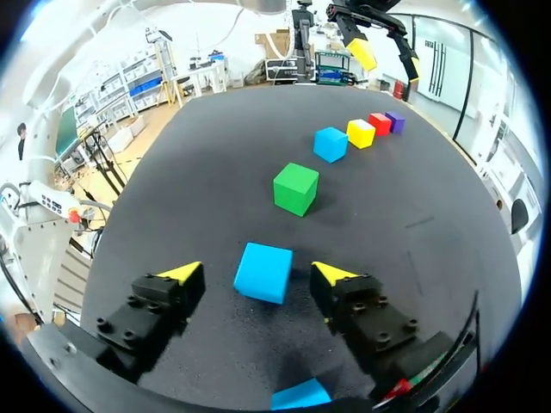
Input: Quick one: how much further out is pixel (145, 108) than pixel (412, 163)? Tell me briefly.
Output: By about 3.308 m.
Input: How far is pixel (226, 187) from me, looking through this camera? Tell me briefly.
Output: Somewhere near 0.190 m.
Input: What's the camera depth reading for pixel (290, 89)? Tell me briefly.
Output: That's 0.423 m.
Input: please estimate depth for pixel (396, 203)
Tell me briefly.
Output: Estimated at 0.156 m.
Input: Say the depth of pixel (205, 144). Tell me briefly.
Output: I'd say 0.256 m.
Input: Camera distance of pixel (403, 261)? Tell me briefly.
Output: I'd say 0.116 m.
